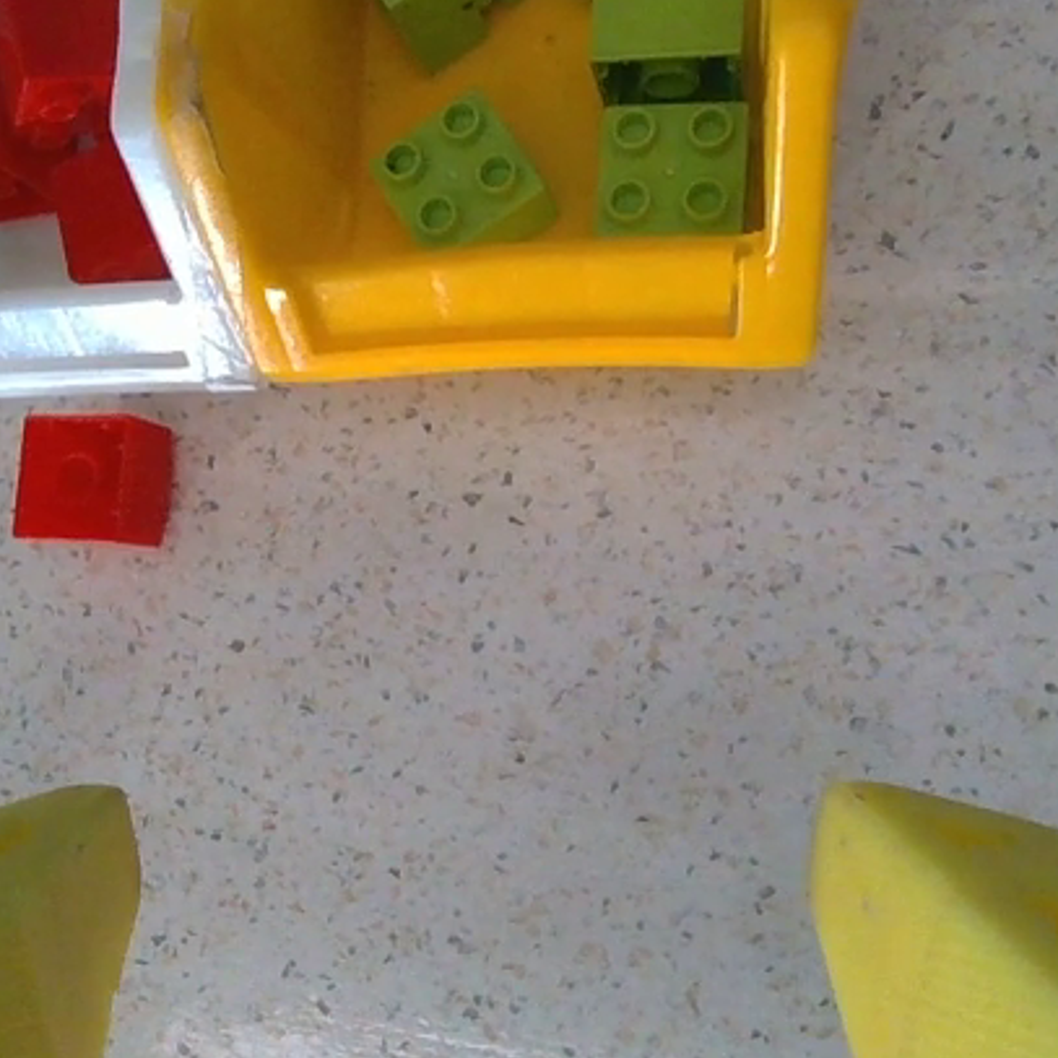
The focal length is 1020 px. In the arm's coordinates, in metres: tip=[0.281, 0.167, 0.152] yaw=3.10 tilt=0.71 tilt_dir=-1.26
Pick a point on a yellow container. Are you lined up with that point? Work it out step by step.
Yellow container: pixel (287, 79)
Spot straight below the gripper: (649, 733)
Gap right in the image ≈ -0.066 m
Gap up in the image ≈ 0.140 m
Image right, in the arm's axes = (cos(yaw), sin(yaw)) = (cos(3.10), sin(3.10)) = (-0.999, 0.042)
Image up, in the arm's axes = (-sin(yaw), cos(yaw)) = (-0.042, -0.999)
Move = gap right * image right + gap up * image up = -0.066 * (-0.999, 0.042) + 0.140 * (-0.042, -0.999) = (0.060, -0.143) m
Goal = tip + move = (0.281, 0.167) + (0.060, -0.143) = (0.341, 0.024) m
Length of the move = sqrt(0.060^2 + (-0.143)^2) = 0.155 m
Lined up (within 0.02 m)? 0.155 >= 0.02, so no
